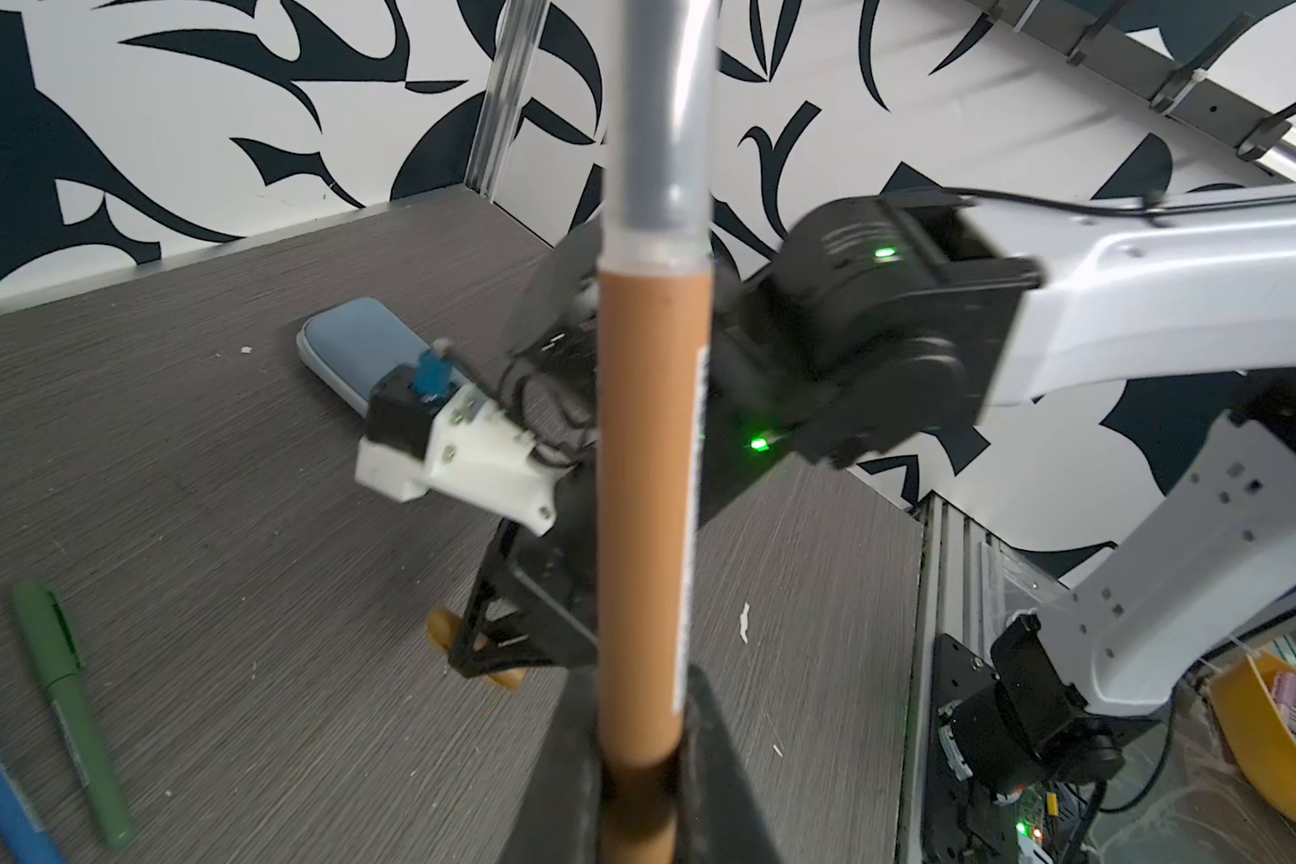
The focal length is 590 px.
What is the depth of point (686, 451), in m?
0.06
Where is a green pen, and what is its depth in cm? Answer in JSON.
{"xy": [47, 630], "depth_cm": 29.8}
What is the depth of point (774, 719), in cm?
44.1
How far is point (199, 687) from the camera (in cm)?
31.7
